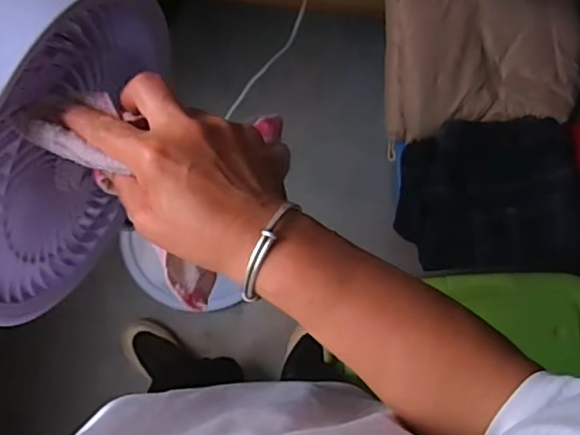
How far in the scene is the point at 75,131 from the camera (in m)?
0.35

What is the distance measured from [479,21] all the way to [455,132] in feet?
0.65

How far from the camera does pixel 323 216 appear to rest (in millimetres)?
1348

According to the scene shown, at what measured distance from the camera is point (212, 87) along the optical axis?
138.6 centimetres

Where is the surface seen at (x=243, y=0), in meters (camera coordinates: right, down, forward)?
(-0.082, -0.428, 1.188)

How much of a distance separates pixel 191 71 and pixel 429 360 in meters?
1.18

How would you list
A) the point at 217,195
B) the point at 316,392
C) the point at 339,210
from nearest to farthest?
the point at 217,195 < the point at 316,392 < the point at 339,210

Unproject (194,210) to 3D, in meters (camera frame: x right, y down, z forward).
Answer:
(-0.049, -0.003, 0.320)

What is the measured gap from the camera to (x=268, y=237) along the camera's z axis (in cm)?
31.5

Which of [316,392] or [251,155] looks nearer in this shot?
[251,155]

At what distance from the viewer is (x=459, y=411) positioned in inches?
11.93

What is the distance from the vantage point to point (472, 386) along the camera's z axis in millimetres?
299

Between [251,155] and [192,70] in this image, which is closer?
[251,155]

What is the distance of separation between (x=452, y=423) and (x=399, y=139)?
2.287ft

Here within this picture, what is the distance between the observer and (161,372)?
1245 millimetres

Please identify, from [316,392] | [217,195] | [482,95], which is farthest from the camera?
[482,95]

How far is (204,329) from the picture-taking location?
50.50 inches

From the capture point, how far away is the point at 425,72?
903 millimetres

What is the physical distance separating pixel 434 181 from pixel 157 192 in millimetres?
655

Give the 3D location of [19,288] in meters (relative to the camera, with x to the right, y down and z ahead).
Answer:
(-0.190, 0.053, 0.446)

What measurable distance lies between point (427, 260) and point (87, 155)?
0.69m

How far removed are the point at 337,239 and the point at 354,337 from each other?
0.190ft

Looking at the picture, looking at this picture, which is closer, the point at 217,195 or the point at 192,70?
the point at 217,195
